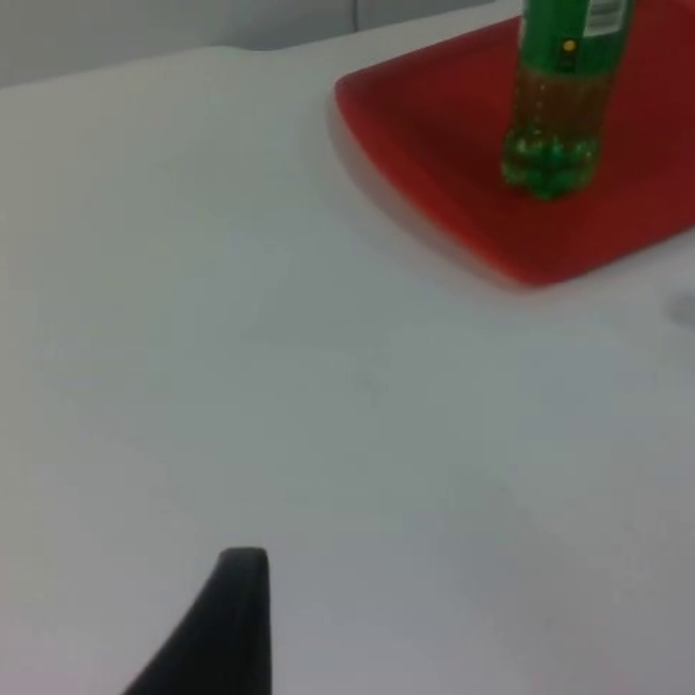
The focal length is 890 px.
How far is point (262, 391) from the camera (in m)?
0.500
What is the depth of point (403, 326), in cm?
52.8
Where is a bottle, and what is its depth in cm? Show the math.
Pixel: (571, 39)
Edges: (514, 89), (607, 102)
Size in the image = √((607 - 514)² + (102 - 89)²) = 94 px
Physical size ≈ 5.6 cm
Distance from the camera = focal length × physical size / size in the image = 890 × 5.6 / 94 = 53.0 cm
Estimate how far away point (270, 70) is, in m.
0.716
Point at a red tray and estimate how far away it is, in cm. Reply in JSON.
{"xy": [426, 112], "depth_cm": 65.8}
